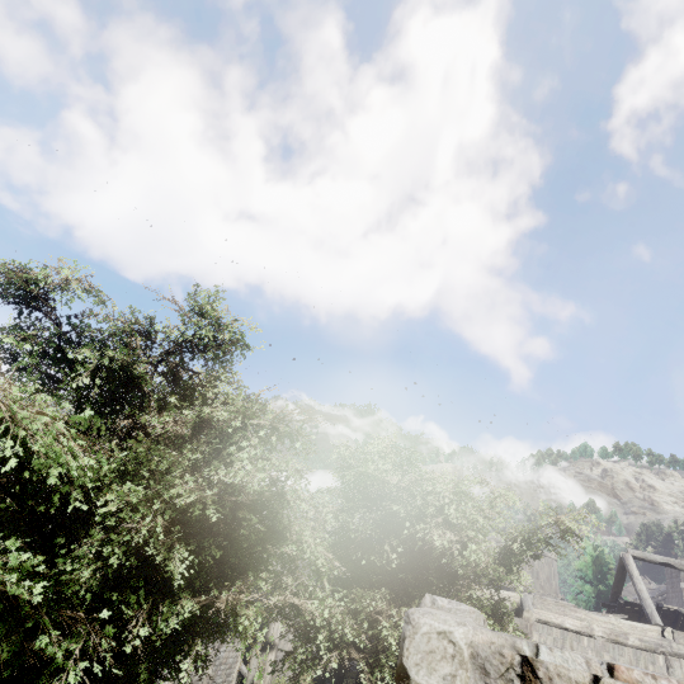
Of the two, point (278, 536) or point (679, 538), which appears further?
point (679, 538)

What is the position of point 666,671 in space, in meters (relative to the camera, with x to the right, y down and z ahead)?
(11.32, 11.55, 12.98)

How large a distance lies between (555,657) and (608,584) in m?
34.6

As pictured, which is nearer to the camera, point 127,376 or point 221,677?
point 127,376

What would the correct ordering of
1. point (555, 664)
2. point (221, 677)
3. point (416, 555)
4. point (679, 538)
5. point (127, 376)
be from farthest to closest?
point (679, 538) > point (221, 677) > point (416, 555) > point (127, 376) > point (555, 664)

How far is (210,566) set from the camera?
5966mm

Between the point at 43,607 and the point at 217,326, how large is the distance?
371 centimetres

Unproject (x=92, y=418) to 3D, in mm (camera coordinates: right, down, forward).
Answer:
(-3400, 1085, 5759)

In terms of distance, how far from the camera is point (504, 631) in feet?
39.1

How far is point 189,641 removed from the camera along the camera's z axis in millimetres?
6004

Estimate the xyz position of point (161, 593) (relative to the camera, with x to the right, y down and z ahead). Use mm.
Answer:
(-2253, 3204, 5155)

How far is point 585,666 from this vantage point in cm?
229

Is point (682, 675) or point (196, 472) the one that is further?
point (682, 675)

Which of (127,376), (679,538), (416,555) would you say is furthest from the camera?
(679,538)

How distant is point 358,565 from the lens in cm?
1176

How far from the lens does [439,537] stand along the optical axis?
9180mm

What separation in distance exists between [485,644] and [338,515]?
8.81 meters

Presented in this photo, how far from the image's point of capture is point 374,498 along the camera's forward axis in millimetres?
10472

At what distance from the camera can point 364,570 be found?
1137cm

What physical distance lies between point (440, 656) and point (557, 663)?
2.32 ft

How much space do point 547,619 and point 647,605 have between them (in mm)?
4275

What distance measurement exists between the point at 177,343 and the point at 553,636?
17491mm

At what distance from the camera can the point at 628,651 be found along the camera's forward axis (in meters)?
13.6
